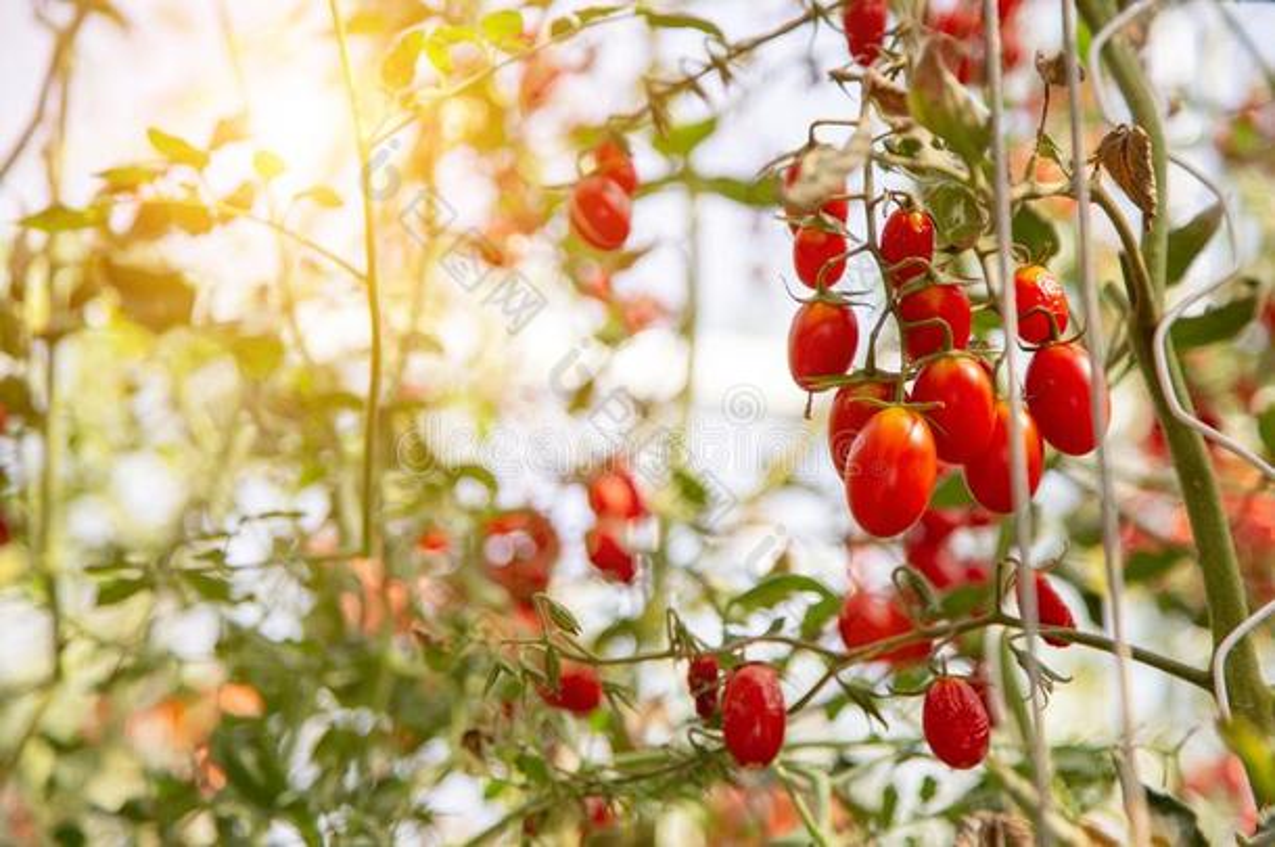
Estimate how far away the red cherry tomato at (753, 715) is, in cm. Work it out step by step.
Endpoints: (754, 662), (754, 768)
Real size ≈ 3.6 cm
Size in pixels = 768 - 662 = 106 px
Focal length ≈ 3210 px
Distance = focal length × real size / size in pixels = 3210 × 3.6 / 106 = 109.0 cm
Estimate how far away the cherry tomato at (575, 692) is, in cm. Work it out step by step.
Endpoints: (539, 689), (603, 689)
Real size ≈ 2.4 cm
Size in pixels = 603 - 539 = 64 px
Distance = focal length × real size / size in pixels = 3210 × 2.4 / 64 = 120.4 cm
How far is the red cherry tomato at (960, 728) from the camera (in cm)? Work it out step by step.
Endpoints: (956, 675), (956, 769)
Real size ≈ 3.1 cm
Size in pixels = 769 - 675 = 94 px
Distance = focal length × real size / size in pixels = 3210 × 3.1 / 94 = 105.9 cm
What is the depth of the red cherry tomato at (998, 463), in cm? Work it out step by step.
Endpoints: (1029, 414), (981, 507)
Real size ≈ 3.4 cm
Size in pixels = √((1029 - 981)² + (507 - 414)²) = 105 px
Distance = focal length × real size / size in pixels = 3210 × 3.4 / 105 = 103.9 cm
